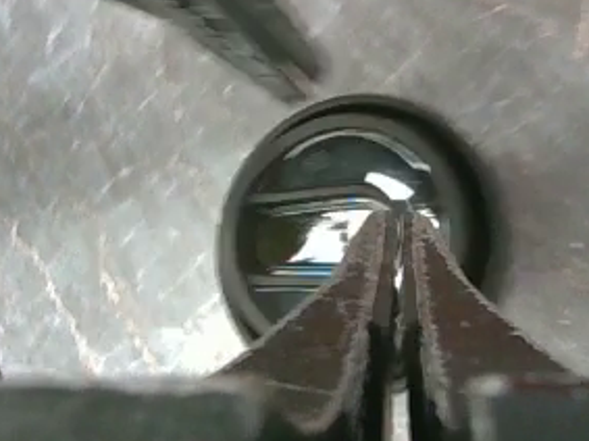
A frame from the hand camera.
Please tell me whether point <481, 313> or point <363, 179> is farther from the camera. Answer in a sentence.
Of the pair point <481, 313> and point <363, 179>, the one farther out is point <363, 179>.

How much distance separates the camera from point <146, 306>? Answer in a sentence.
Point <146, 306> appears at a camera distance of 37.1 centimetres.

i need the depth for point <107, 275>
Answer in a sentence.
Along the camera's viewing axis, point <107, 275> is 38.1 centimetres out.

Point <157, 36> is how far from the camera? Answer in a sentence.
The range from the camera to point <157, 36> is 39.1 centimetres.

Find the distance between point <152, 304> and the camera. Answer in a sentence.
Point <152, 304> appears at a camera distance of 37.0 centimetres.

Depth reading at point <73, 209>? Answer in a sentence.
Along the camera's viewing axis, point <73, 209> is 39.4 centimetres out.

